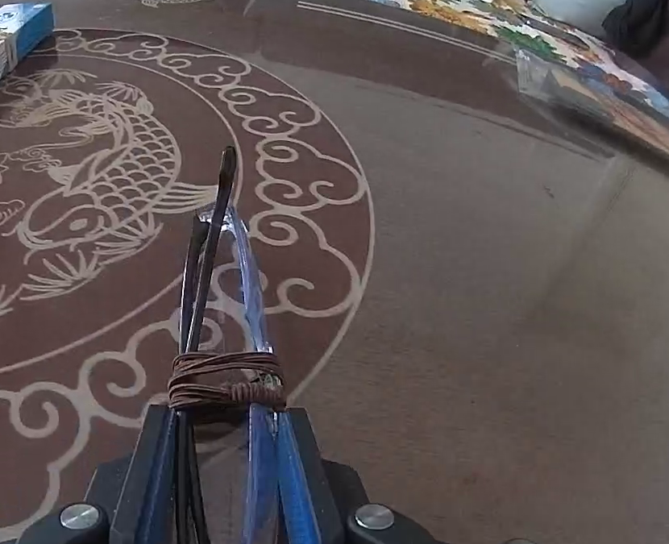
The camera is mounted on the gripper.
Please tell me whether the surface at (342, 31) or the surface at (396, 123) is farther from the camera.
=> The surface at (342, 31)
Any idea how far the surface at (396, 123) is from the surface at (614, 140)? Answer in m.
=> Approx. 0.215 meters
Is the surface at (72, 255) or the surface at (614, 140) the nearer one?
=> The surface at (72, 255)
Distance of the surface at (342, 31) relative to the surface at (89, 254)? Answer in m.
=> Approx. 0.282 meters
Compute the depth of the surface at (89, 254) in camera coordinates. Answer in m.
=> Approx. 0.154 meters
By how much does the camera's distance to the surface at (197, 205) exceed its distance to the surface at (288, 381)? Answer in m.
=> Approx. 0.041 meters
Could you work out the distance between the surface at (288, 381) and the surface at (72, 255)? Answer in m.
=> Approx. 0.085 meters
